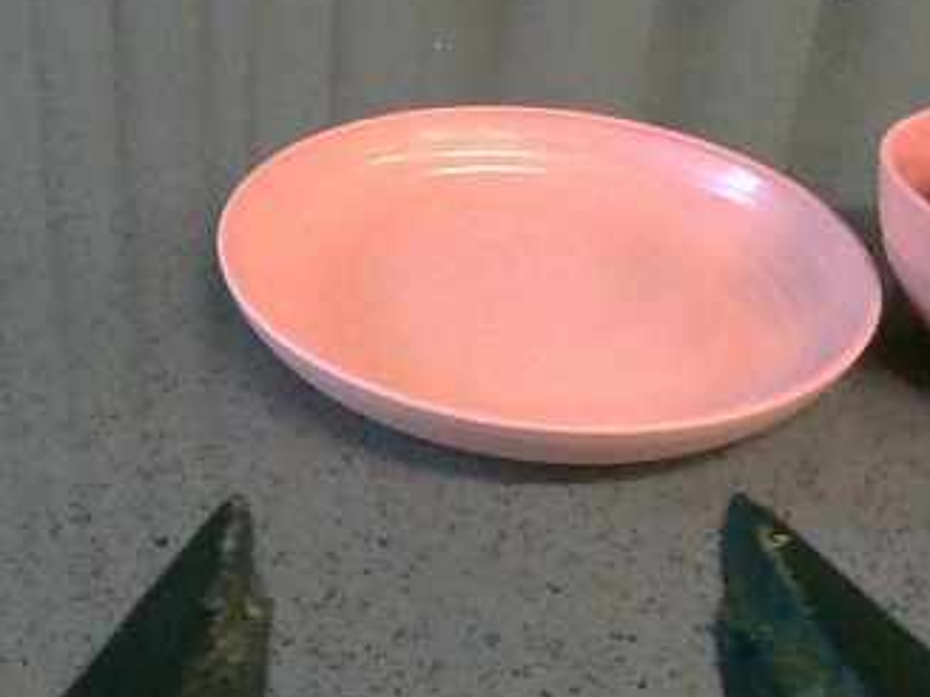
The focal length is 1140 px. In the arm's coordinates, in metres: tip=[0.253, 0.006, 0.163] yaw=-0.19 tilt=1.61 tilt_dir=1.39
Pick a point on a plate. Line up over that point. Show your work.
Plate: at (564, 285)
Where the gripper would land: below the image
Offset right in the image ~ 0.059 m
Offset up in the image ~ 0.242 m
Image right, in the arm's axes = (cos(yaw), sin(yaw)) = (cos(-0.19), sin(-0.19)) = (0.982, -0.189)
Image up, in the arm's axes = (-sin(yaw), cos(yaw)) = (0.189, 0.982)
Move = offset right * image right + offset up * image up = 0.059 * (0.982, -0.189) + 0.242 * (0.189, 0.982) = (0.104, 0.226) m
Goal = tip + move = (0.253, 0.006) + (0.104, 0.226) = (0.357, 0.232) m
Length of the move = sqrt(0.104**2 + 0.226**2) = 0.249 m
Lined up to begin with (within 0.02 m)? 0.249 >= 0.02, so no
